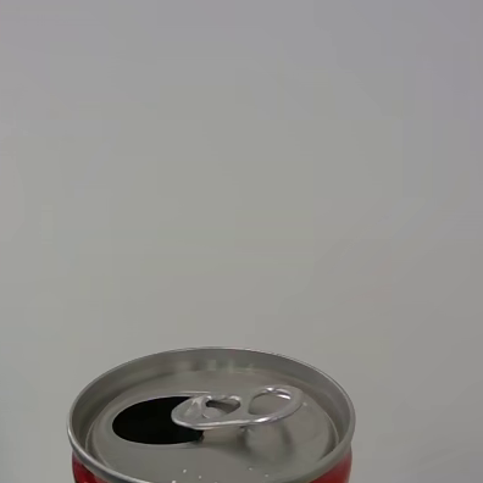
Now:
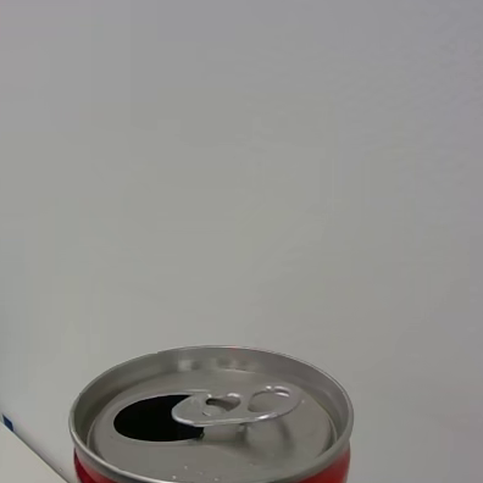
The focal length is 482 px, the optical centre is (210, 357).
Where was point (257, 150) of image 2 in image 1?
[202, 327]
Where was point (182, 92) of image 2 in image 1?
[148, 287]
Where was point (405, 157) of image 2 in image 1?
[295, 334]
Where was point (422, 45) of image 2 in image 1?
[294, 268]
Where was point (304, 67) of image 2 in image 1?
[226, 277]
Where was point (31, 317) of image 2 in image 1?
[33, 454]
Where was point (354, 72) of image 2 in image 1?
[257, 281]
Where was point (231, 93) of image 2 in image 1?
[181, 290]
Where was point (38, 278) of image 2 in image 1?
[41, 420]
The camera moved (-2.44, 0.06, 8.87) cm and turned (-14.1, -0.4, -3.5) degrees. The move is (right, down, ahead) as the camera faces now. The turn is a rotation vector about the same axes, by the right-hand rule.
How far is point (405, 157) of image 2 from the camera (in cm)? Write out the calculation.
Match in image 1: (295, 334)
Lens distortion: small
Without the rotation = (295, 334) rotated by (14.1, 0.4, 3.5) degrees = (307, 217)
Parallax in x = 307 - 405 = -98 px
Pixels from centre = 307 - 210 = 97 px
Depth = (focal length * move right - pixels from centre * move ahead) / parallax = (482 * (-2.44) - 97 * 8.87) / (-98) = (-1176.08 - 860.39) / (-98) = -2036.47 / (-98) = 20.8 cm
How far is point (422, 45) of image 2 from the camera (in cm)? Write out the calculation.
Match in image 1: (294, 268)
Lens distortion: too large to triangulate
Estimated depth ≈ 18.7 cm
